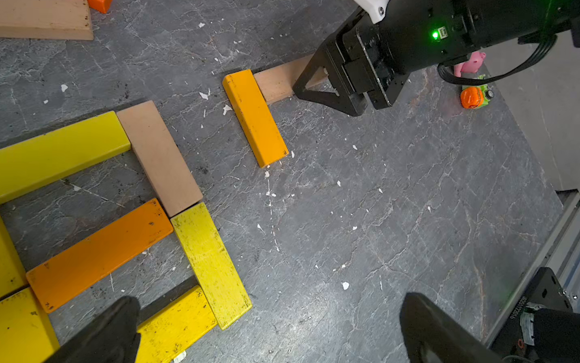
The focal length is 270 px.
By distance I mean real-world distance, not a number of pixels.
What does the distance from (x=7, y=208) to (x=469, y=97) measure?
55.5 centimetres

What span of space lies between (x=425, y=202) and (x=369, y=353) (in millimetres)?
181

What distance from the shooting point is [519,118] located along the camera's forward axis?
562 millimetres

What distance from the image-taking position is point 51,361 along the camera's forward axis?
0.066m

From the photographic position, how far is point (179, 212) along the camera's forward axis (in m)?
0.209

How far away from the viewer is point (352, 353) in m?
0.271

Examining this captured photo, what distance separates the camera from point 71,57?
20.6 centimetres

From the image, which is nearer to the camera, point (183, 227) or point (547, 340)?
point (183, 227)

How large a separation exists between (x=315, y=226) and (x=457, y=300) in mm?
207

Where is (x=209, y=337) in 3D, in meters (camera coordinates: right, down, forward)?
(-0.064, 0.113, 0.216)

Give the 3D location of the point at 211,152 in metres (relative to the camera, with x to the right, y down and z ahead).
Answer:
(-0.073, -0.026, 0.244)

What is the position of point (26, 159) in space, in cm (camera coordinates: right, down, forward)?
(-17.8, -1.4, 17.0)

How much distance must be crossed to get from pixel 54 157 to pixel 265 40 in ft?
0.742

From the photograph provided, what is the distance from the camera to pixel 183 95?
242 millimetres

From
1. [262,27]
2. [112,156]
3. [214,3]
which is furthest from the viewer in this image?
[262,27]

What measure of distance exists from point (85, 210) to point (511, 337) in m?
0.480

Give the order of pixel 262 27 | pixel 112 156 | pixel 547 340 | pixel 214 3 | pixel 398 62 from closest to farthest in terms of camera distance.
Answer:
pixel 112 156
pixel 398 62
pixel 214 3
pixel 262 27
pixel 547 340

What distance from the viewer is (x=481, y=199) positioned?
41.5 centimetres

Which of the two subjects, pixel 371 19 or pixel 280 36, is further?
pixel 280 36

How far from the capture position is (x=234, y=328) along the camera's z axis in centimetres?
22.6

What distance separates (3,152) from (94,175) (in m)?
0.053

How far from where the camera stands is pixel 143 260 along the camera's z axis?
0.204m

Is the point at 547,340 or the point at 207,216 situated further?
the point at 547,340
